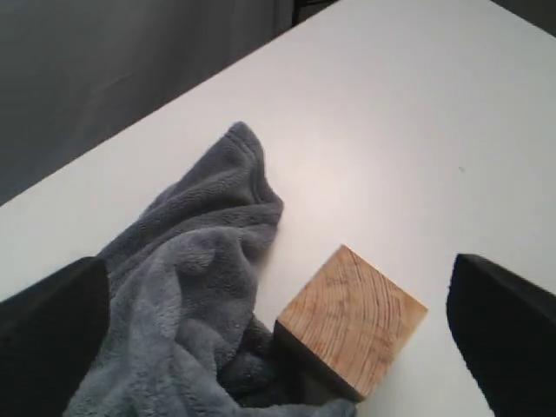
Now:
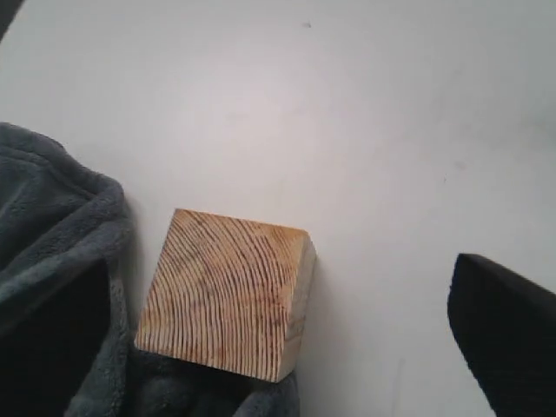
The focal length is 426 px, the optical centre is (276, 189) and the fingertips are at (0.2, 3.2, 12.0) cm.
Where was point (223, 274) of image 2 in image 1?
[357, 306]
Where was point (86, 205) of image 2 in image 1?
[260, 205]
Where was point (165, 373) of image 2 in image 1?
[258, 354]
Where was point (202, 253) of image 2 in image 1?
[349, 284]
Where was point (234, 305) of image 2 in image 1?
[357, 331]
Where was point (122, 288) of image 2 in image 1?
[256, 273]
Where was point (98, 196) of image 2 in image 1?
[271, 204]
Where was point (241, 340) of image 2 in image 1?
[353, 358]
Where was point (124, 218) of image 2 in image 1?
[276, 228]
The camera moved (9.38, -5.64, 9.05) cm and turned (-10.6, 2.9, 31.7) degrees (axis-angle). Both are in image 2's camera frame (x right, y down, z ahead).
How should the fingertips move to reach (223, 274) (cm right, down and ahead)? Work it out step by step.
Same point in image 1: (357, 306)
Lens distortion: small
Corrected for the turn = (357, 306) rotated by (10.6, -2.9, -31.7) degrees = (361, 176)
Disparity in x = 361 - 223 = 138 px
Pixels from centre = 361 - 276 = 85 px
Depth = (focal length × move right - pixels from centre × move ahead) / disparity = (426 × 9.38 - 85 × 9.05) / 138 = (3995.88 - 769.25) / 138 = 3226.63 / 138 = 23.4 cm
Right of the camera = (x - centre x) × depth / focal length = (223 - 276) × 23.4 / 426 = -2.9 cm
Down from the camera = (y - centre y) × depth / focal length = (274 - 189) × 23.4 / 426 = 4.7 cm
From the fingertips = (right, down, depth) - fingertips = (-2.9, 4.7, 23.4) - (0.2, 3.2, 12.0) = (-3.1, 1.5, 11.4) cm
Between the fingers? no
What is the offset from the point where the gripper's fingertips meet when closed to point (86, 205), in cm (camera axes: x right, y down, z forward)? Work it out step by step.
Same point in image 1: (260, 205)
Lens distortion: small
Corrected for the turn = (260, 205) rotated by (10.6, -2.9, -31.7) degrees = (229, 142)
Disparity in x = 229 - 86 = 143 px
Pixels from centre = 229 - 276 = -47 px
Depth = (focal length × move right - pixels from centre × move ahead) / disparity = (426 × 9.38 - (-47) × 9.05) / 143 = (3995.88 - (-425.35)) / 143 = 4421.23 / 143 = 30.9 cm
Right of the camera ≈ -13.6 cm
Down from the camera ≈ 1.2 cm
From the fingertips = (right, down, depth) - fingertips = (-13.6, 1.2, 30.9) - (0.2, 3.2, 12.0) = (-13.8, -2.0, 18.9) cm
Between the fingers? no
